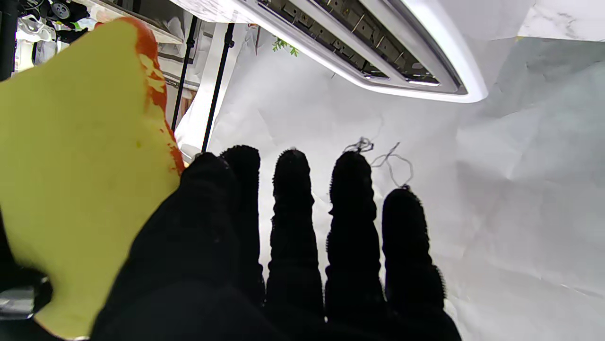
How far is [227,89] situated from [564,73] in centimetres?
96.9

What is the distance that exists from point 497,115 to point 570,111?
13.0cm

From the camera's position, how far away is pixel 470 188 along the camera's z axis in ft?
2.149

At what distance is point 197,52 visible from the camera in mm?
1360

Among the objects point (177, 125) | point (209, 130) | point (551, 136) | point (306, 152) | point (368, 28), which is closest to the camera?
point (368, 28)

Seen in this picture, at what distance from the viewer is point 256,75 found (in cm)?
91.7

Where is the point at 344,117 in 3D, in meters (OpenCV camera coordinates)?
(0.144, -0.193, 0.784)

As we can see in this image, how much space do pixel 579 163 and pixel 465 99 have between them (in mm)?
572

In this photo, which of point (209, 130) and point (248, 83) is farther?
point (209, 130)

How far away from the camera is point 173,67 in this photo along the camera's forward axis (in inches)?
60.11

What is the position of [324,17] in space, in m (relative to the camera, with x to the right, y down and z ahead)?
(0.016, -0.099, 0.156)

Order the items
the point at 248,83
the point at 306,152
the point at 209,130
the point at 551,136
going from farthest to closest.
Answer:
the point at 209,130
the point at 248,83
the point at 306,152
the point at 551,136

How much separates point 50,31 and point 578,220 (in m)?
2.174

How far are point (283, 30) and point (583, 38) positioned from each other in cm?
41.3

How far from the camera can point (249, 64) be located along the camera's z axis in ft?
3.056

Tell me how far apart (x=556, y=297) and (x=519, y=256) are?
89 mm

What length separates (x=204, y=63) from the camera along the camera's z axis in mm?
1325

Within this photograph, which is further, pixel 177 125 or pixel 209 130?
pixel 177 125

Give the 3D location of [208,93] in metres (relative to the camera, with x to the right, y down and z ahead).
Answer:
(-0.436, -0.431, 1.272)

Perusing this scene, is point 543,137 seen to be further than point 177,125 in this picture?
No

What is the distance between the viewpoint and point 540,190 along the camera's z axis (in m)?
0.569

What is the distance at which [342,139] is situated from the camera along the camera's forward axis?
794 mm

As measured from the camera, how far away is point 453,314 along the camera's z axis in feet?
1.901
